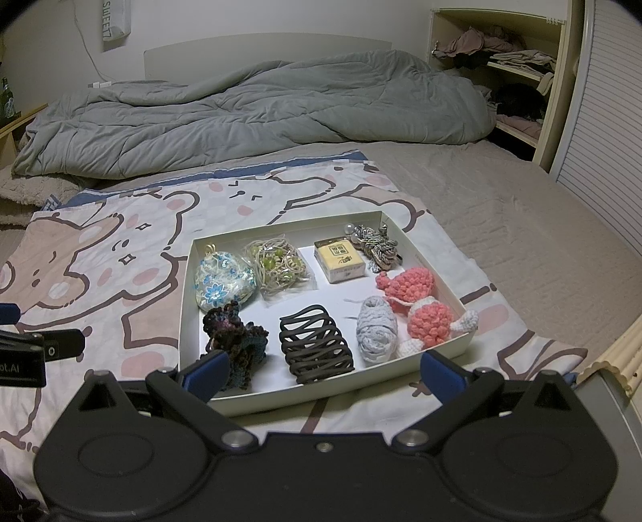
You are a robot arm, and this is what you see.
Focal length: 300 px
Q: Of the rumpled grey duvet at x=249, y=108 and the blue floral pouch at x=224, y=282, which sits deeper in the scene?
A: The rumpled grey duvet.
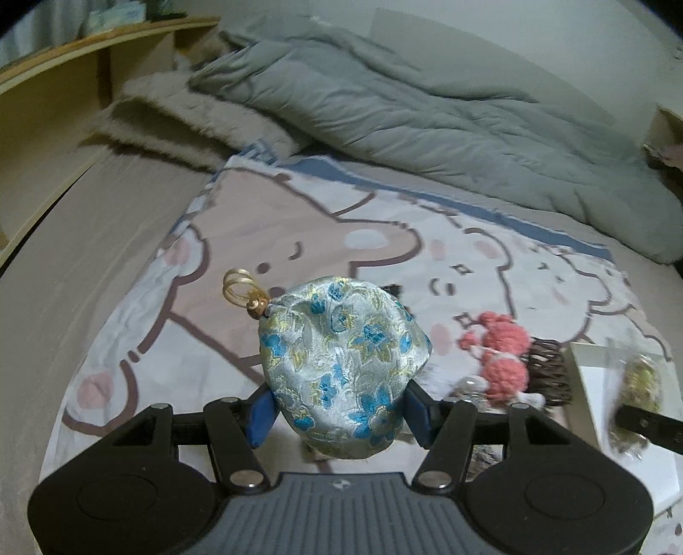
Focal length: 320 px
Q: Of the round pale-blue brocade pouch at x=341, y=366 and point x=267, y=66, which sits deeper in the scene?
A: Point x=267, y=66.
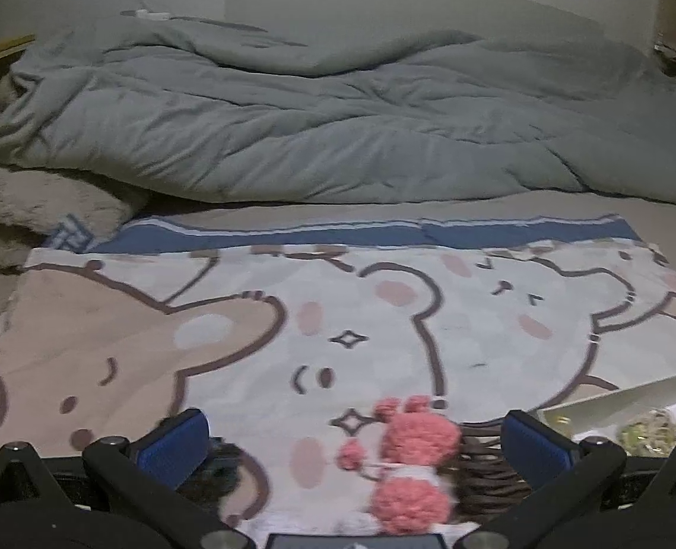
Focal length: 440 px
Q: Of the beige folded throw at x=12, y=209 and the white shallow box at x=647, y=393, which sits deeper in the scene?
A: The beige folded throw.
